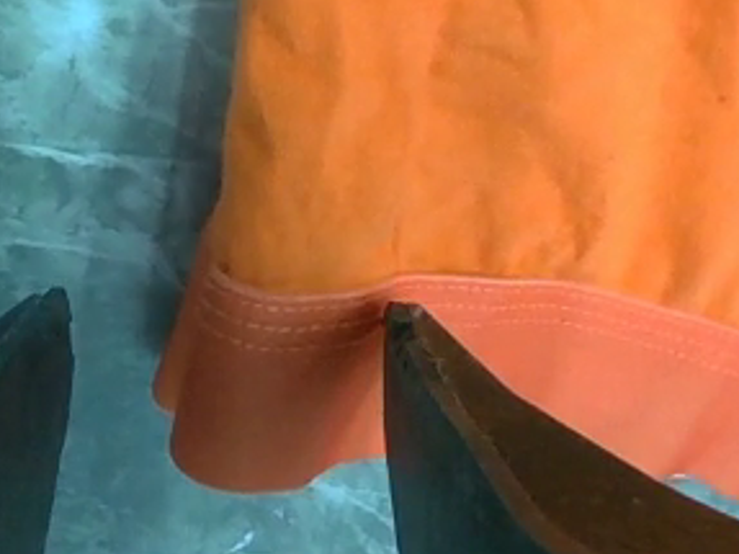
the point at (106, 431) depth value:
0.174 m.
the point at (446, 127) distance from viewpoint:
0.151 m.
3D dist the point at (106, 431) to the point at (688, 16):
0.105 m.
